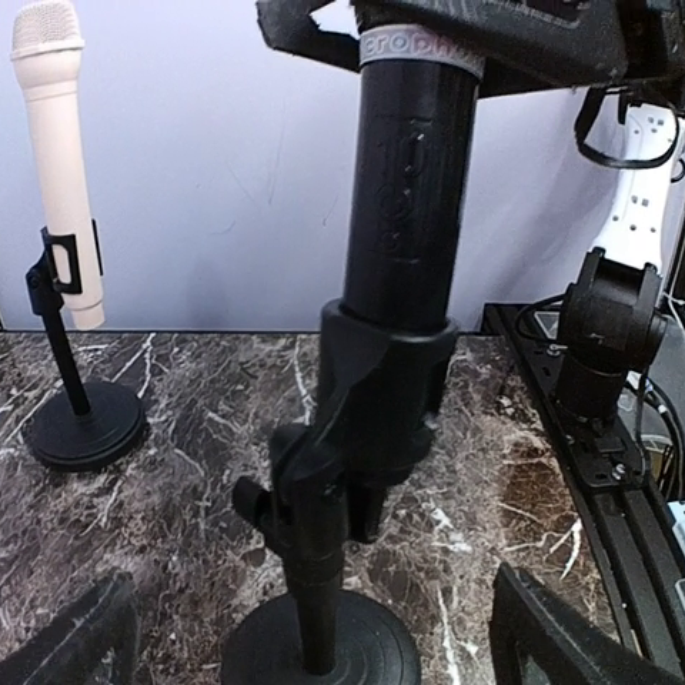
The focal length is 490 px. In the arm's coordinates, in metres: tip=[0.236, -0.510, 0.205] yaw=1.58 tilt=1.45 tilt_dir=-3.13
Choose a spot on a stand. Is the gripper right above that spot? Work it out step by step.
Stand: pixel (92, 424)
Spot straight below the gripper: below the image
Gap right in the image ≈ -0.197 m
Gap up in the image ≈ 0.253 m
Image right, in the arm's axes = (cos(yaw), sin(yaw)) = (cos(1.58), sin(1.58)) = (-0.009, 1.000)
Image up, in the arm's axes = (-sin(yaw), cos(yaw)) = (-1.000, -0.009)
Move = gap right × image right + gap up × image up = -0.197 × (-0.009, 1.000) + 0.253 × (-1.000, -0.009) = (-0.251, -0.199) m
Target = tip + move = (0.236, -0.510) + (-0.251, -0.199) = (-0.015, -0.709) m
Distance to move = √((-0.251)² + (-0.199)²) = 0.320 m
Lined up (within 0.02 m)? 0.320 ≥ 0.02, so no
